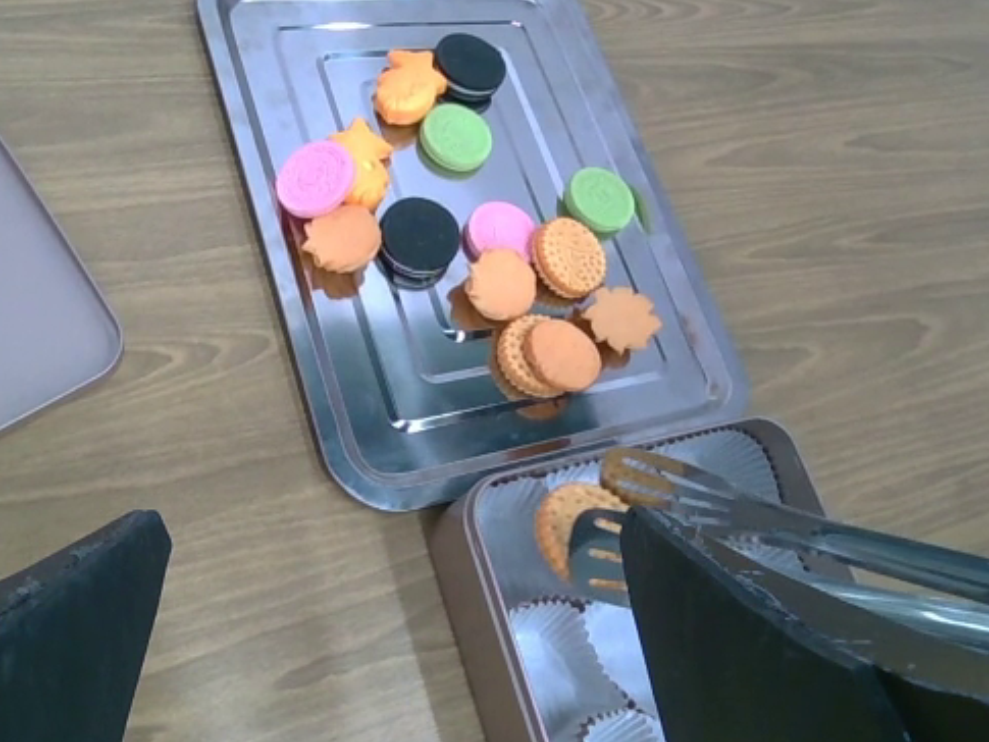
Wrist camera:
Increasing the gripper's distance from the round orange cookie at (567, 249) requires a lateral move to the left.
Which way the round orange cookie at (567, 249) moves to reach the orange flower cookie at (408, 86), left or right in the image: left.
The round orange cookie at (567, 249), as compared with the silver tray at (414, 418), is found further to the right in the image.
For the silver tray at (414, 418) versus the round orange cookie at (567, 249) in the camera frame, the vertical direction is down.
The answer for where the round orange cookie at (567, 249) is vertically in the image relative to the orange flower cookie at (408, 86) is down.
